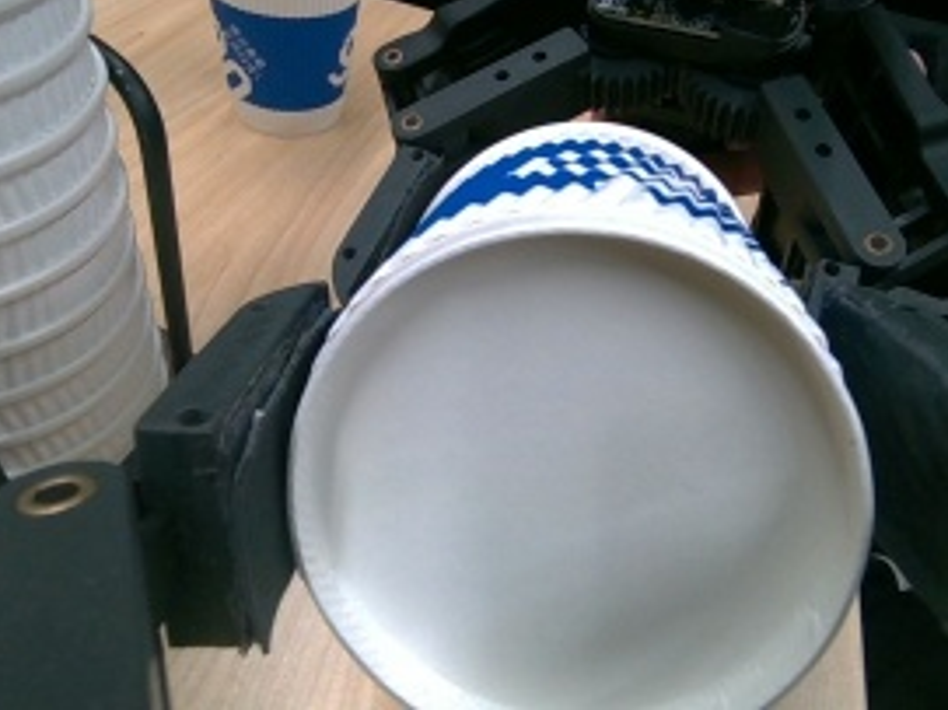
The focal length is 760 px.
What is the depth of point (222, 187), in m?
0.359
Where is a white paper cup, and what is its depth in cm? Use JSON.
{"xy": [582, 508], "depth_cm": 7.9}
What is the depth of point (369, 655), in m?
0.082
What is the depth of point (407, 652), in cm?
8.4
